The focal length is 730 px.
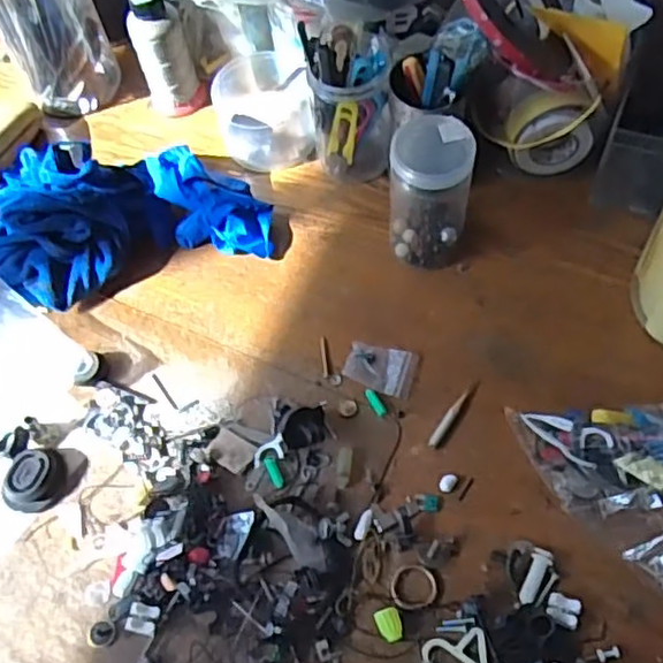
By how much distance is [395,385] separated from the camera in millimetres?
588

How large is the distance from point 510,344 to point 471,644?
233 mm

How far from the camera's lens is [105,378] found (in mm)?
603

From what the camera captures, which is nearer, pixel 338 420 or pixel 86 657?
pixel 86 657

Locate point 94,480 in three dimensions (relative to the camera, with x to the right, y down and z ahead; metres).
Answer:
(-0.183, 0.115, 0.563)

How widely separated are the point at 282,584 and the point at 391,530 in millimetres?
87

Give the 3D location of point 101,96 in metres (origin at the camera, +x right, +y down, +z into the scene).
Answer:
(-0.246, -0.252, 0.782)

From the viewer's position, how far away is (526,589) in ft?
1.634

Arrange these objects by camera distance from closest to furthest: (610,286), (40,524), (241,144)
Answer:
(40,524)
(610,286)
(241,144)

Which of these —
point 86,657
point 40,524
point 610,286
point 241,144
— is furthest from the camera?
point 241,144

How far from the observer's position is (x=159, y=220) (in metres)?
0.672

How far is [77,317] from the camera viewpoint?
0.639 m

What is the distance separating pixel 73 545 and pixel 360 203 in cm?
38.6

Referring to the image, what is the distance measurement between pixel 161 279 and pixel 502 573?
379 mm

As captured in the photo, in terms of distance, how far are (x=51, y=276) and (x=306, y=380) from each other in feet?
0.784

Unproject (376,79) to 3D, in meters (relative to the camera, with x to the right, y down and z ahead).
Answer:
(0.039, -0.215, 0.626)

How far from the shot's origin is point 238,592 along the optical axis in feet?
1.653

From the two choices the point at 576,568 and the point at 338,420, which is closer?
the point at 576,568

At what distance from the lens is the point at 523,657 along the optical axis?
0.470 m

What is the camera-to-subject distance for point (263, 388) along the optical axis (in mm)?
595

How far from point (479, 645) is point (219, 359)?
295mm

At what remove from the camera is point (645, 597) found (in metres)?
0.492
